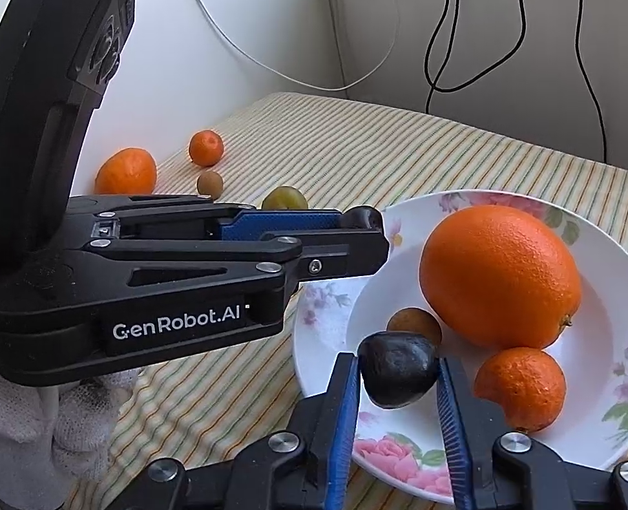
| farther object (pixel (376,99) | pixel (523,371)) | pixel (376,99) |
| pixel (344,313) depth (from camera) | 197 mm |
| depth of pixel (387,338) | 111 mm |
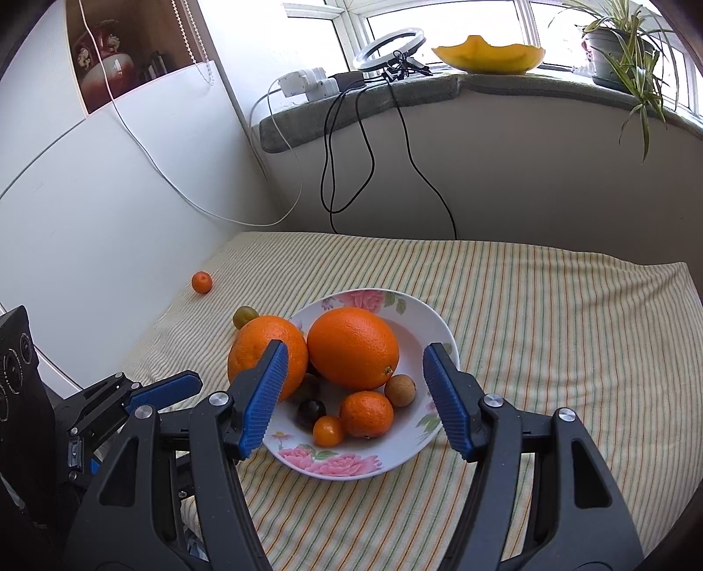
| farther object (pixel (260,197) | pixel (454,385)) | pixel (260,197) |
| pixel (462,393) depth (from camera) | 79 mm |
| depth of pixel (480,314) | 239 mm |
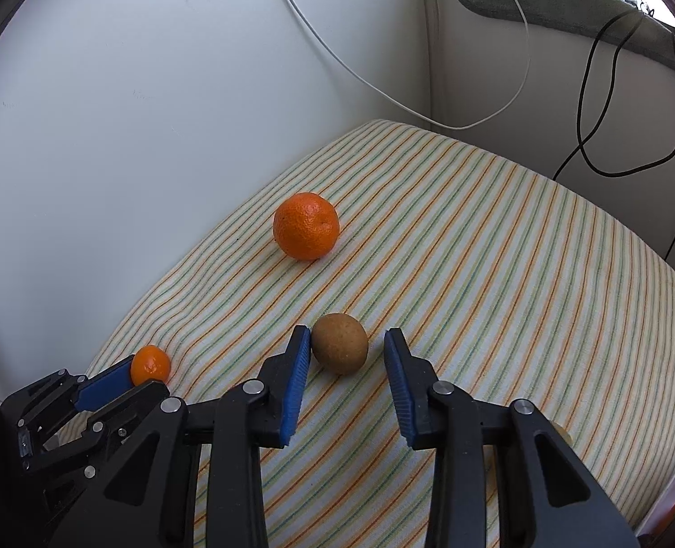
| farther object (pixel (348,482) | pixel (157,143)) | pixel (157,143) |
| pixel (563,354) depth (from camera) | 98 mm |
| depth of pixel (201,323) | 151 mm |
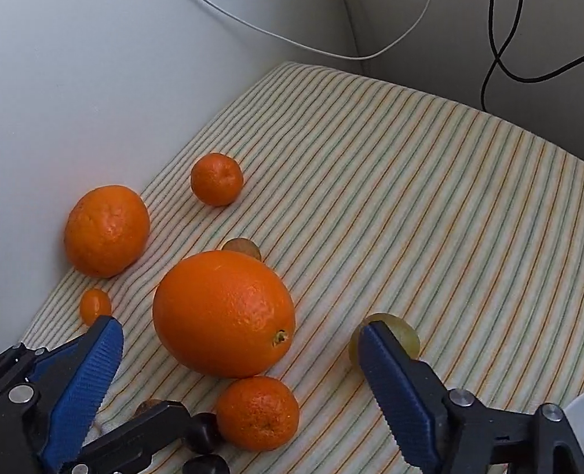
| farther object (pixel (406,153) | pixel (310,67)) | pixel (310,67) |
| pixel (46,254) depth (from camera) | 248 mm |
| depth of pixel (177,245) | 246 mm |
